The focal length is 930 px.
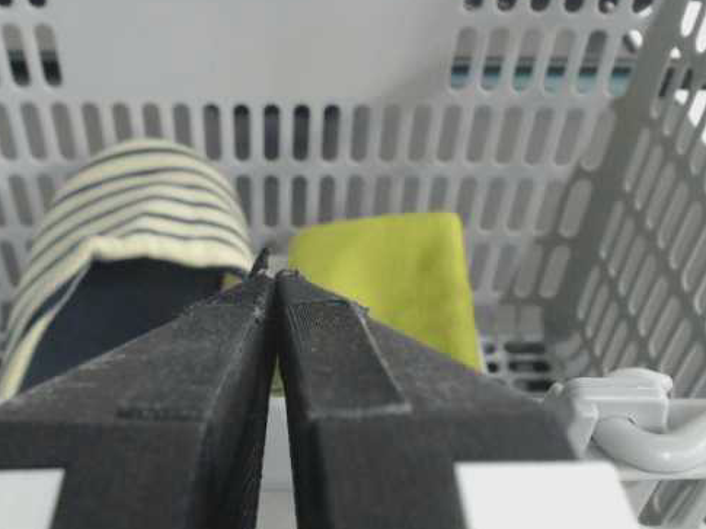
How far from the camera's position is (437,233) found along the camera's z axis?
1.495 feet

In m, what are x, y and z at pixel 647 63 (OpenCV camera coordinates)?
(0.142, -0.097, 0.457)

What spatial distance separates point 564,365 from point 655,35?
19.3 centimetres

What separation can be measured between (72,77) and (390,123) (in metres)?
0.162

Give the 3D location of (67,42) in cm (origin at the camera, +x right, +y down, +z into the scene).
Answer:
(-13.3, -10.4, 42.5)

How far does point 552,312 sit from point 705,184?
0.183 meters

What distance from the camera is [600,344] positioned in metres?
0.517

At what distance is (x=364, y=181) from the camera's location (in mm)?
496

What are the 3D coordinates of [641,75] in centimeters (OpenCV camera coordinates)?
(14.2, -9.3, 46.4)

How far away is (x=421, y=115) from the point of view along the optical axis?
1.581 ft

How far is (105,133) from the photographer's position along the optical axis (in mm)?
462

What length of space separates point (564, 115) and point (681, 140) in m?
0.078

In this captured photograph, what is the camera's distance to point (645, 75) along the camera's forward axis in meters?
0.459

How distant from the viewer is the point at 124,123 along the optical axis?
0.463m

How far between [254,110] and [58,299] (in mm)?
141

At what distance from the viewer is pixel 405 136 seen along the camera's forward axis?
479mm

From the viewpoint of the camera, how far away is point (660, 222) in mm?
446

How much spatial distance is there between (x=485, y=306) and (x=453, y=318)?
0.151 metres
